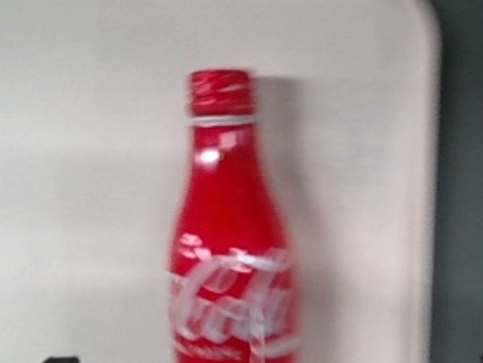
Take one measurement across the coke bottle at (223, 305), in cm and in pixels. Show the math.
Actual size ~ 5.3 cm
Endpoints: (169, 307), (298, 304)
Apparent size = sqrt((298 - 169)**2 + (307 - 304)**2) = 129 px
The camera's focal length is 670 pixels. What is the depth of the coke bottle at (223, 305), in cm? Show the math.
Depth = focal length * actual size / apparent size = 670 * 5.3 / 129 = 27.5 cm
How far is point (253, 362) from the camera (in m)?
0.268
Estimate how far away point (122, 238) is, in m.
0.323
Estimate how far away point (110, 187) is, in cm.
32.3
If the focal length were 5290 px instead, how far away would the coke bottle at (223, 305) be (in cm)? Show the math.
Depth = focal length * actual size / apparent size = 5290 * 5.3 / 129 = 217.3 cm
